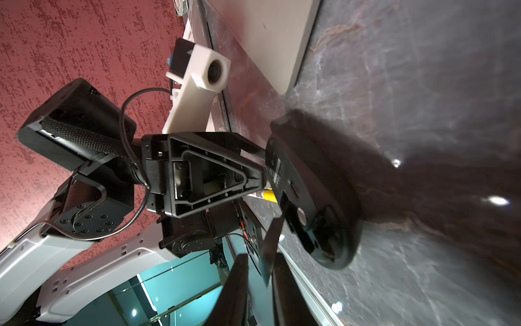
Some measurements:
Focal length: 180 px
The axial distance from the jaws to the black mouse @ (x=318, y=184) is 21 millimetres.
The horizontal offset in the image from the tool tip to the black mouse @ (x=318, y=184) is 32 millimetres to the right.
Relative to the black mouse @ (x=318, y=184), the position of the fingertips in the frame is lower.
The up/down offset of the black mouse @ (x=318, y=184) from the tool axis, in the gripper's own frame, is 32 millimetres up.
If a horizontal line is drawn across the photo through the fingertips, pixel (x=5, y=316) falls below it.
